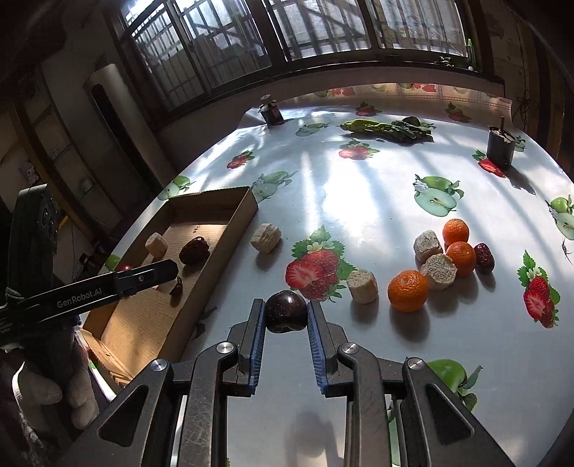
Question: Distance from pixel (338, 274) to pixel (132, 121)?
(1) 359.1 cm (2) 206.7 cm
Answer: 2

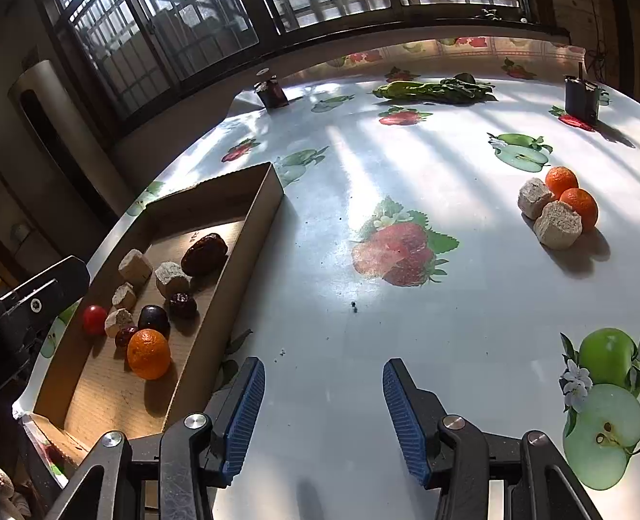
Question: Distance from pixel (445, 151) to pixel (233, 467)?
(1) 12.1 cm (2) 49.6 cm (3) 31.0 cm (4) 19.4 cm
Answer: 3

